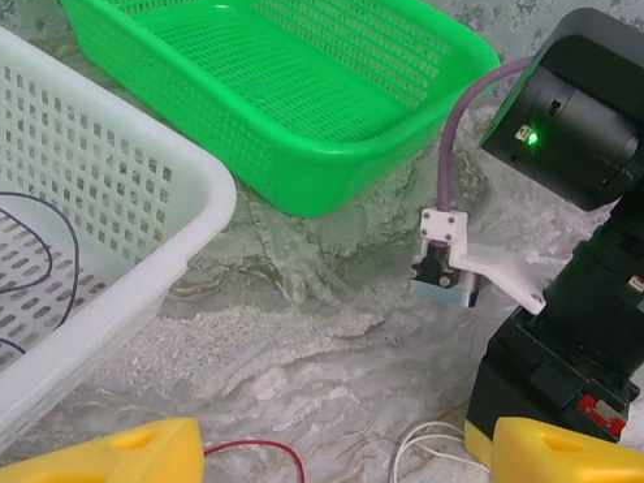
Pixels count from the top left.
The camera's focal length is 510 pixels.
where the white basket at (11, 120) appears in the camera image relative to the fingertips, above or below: above
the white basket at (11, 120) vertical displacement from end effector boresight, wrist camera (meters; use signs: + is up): +0.011
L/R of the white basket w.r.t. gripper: left
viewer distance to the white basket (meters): 0.316
